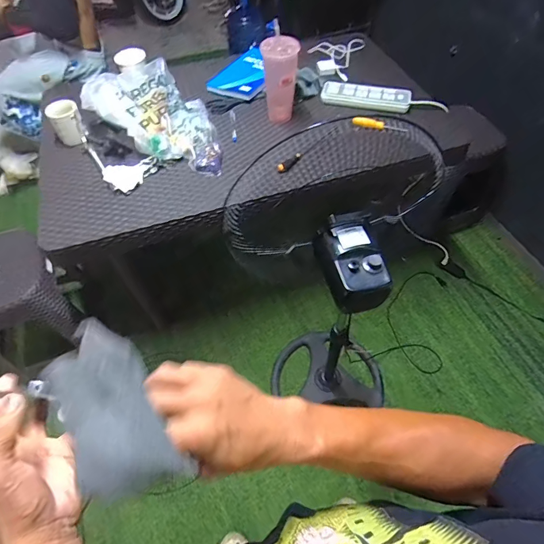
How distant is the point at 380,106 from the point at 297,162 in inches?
13.28

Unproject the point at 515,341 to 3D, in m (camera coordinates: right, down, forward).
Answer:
(0.932, 0.265, 1.426)

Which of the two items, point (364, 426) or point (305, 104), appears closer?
point (364, 426)

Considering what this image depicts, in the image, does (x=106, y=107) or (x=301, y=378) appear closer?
(x=106, y=107)

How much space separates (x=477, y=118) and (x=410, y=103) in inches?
30.97

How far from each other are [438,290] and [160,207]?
1183 millimetres

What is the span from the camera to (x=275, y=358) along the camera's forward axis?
1460mm

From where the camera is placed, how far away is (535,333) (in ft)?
4.691

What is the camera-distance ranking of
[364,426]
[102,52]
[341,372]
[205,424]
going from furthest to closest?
[102,52] → [341,372] → [364,426] → [205,424]

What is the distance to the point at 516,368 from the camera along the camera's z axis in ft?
4.479

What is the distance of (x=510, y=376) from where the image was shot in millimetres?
1350

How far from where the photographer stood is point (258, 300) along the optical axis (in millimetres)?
1536

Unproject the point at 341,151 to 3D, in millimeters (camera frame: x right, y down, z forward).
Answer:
(206, -357, 1106)

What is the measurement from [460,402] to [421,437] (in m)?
1.178

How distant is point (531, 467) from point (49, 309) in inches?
49.31

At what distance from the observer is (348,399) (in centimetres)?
129.4

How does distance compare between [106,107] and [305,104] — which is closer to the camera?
[106,107]

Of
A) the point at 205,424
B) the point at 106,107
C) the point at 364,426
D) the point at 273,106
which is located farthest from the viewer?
the point at 273,106

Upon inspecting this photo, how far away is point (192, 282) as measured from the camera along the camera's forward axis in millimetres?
1485

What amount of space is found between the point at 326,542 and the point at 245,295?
1256 mm

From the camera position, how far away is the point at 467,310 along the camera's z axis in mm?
1522

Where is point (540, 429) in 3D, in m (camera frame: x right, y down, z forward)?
(0.901, 0.530, 1.252)

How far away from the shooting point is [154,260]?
145.8 cm
